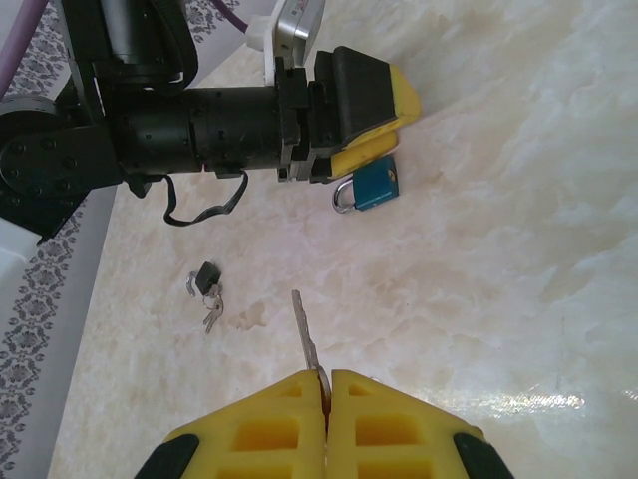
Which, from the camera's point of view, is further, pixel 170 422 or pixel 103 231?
pixel 103 231

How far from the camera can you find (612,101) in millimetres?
224

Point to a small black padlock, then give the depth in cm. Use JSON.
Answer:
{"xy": [207, 276], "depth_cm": 45.1}

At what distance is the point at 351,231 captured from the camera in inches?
13.19

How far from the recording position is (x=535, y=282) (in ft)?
0.74

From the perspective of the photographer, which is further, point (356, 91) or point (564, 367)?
point (356, 91)

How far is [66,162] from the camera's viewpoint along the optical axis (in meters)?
0.21

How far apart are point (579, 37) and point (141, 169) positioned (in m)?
0.29

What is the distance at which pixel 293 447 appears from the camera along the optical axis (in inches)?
2.73

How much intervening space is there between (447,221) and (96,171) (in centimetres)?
22.4

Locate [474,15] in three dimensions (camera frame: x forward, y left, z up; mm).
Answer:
(310, -124, 182)

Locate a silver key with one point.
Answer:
[304,332]

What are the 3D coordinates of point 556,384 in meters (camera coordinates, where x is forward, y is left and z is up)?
(0.203, -0.124, -0.074)

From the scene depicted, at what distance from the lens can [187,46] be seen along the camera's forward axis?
0.759 feet

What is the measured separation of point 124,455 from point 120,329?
7.55 inches

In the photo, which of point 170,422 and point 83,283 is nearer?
point 170,422

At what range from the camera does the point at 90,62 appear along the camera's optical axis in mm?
209

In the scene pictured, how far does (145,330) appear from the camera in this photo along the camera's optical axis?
1.814 feet

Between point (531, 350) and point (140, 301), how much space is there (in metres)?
0.54
